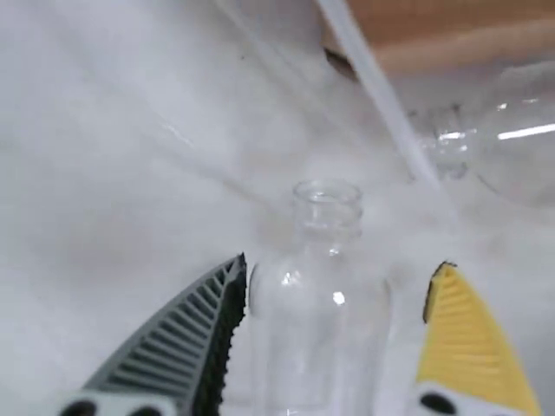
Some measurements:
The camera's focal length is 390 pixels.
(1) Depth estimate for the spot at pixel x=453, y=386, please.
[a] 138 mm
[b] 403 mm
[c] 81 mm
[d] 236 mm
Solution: c
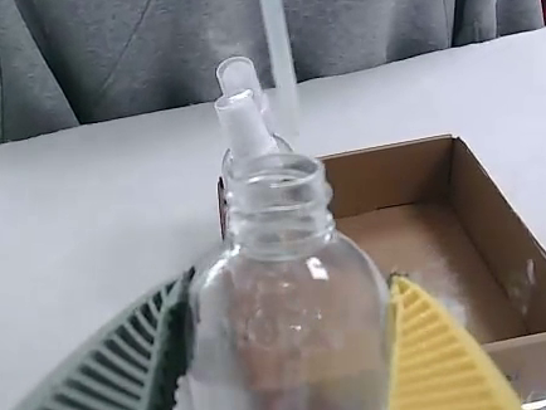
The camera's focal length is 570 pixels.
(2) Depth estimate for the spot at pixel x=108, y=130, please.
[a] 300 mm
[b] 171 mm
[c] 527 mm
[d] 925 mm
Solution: c
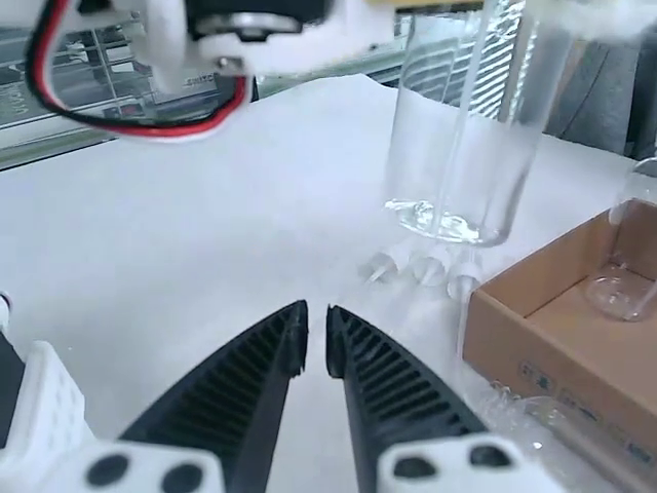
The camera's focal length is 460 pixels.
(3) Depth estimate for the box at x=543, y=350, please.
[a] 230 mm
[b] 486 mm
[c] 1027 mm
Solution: a
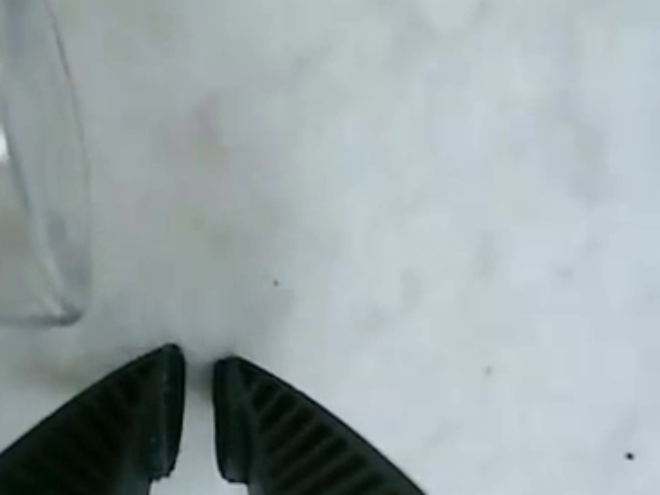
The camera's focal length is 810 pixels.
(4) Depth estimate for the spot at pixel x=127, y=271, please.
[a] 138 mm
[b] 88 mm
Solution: a
